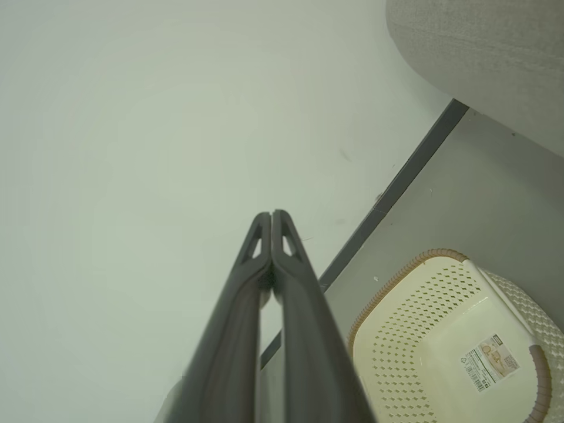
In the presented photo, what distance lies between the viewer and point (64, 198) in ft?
1.673

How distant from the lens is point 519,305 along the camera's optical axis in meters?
0.316

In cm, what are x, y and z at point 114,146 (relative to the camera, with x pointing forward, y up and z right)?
(48.7, 11.4, -29.2)

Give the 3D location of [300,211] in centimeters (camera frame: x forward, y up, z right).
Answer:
(70.1, 0.1, 4.4)

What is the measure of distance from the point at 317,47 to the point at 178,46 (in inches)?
8.99

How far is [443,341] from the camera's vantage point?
0.518 meters

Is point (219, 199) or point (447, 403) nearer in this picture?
point (447, 403)

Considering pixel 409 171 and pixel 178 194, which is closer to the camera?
pixel 178 194

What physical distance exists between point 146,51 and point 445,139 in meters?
0.600

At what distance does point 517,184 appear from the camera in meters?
0.488

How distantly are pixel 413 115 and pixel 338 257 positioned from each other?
389mm

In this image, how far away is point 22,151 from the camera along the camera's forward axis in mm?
452

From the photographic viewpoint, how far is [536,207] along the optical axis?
0.456 metres

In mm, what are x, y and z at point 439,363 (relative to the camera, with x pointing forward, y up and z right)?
(509, -257, 265)

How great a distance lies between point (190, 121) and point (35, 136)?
255 mm

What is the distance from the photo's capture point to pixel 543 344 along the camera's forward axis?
0.279 metres

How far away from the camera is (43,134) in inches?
17.54

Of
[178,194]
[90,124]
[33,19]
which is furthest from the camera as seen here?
[178,194]

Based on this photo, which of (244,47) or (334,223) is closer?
(244,47)

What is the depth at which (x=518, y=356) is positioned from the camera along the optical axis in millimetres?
411

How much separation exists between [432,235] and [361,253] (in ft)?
0.681

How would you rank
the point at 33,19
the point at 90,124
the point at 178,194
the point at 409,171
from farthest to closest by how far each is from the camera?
the point at 409,171, the point at 178,194, the point at 90,124, the point at 33,19

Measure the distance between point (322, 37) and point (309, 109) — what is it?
4.82 inches
